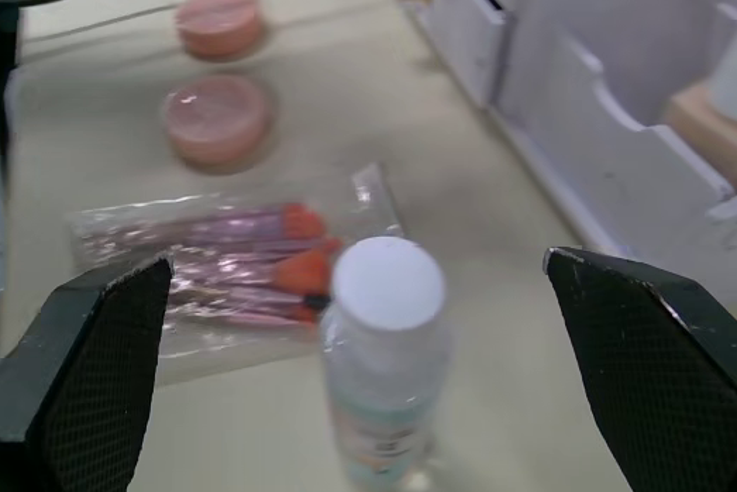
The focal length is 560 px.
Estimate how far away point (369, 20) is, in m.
0.34
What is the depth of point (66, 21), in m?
0.38
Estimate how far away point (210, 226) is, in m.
0.24
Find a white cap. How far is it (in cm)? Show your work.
Position in the image: (388, 279)
Opposite edges: (388, 237), (388, 331)
Apparent size = 331 − 237 = 94 px
True size ≈ 1.8 cm
Distance from the camera = focal length × true size / apparent size = 560 × 1.8 / 94 = 10.7 cm
